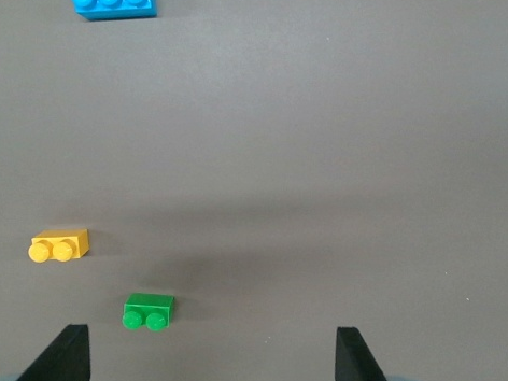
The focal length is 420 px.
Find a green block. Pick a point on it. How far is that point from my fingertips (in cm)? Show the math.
Where the fingertips would meet: pixel (215, 335), depth ≈ 16.4 cm
Green block: pixel (145, 308), depth ≈ 57.3 cm
Forward = object depth − fingertip depth = 57.3 − 16.4 = 40.9 cm
Right of the fingertips ≈ -12.1 cm
Down from the fingertips ≈ 11.7 cm
Distance = √(forward² + right² + down²) = √(40.9² + (-12.1)² + 11.7²) = 44.2 cm
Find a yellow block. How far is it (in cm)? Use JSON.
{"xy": [59, 243], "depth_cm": 54.9}
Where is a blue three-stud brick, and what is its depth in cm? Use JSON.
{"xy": [110, 0], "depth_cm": 50.3}
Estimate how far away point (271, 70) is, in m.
0.564
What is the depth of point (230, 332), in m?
0.623
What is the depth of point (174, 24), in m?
0.552
